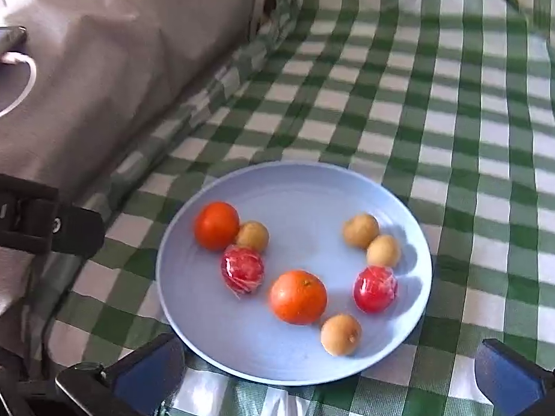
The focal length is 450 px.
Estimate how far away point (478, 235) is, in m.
0.36
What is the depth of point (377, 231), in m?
0.34
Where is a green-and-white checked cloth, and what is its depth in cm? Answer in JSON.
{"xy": [509, 8], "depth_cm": 50.3}
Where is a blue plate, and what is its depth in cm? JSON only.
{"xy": [302, 201], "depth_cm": 36.7}
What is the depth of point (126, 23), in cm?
35.1
